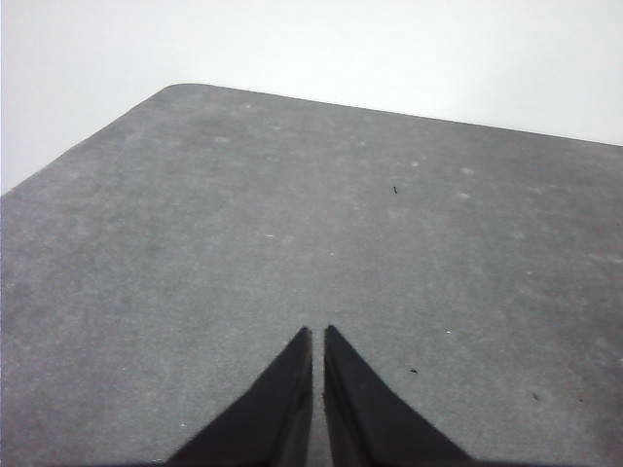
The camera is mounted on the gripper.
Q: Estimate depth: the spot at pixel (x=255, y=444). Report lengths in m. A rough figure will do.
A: 0.07 m
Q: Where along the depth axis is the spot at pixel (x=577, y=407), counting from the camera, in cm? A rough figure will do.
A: 26 cm
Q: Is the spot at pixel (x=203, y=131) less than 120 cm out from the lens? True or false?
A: true
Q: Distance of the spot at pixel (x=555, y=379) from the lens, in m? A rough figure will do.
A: 0.28 m
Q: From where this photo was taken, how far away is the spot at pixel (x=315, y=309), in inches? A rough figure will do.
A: 12 in
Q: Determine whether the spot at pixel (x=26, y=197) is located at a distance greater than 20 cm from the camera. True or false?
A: true
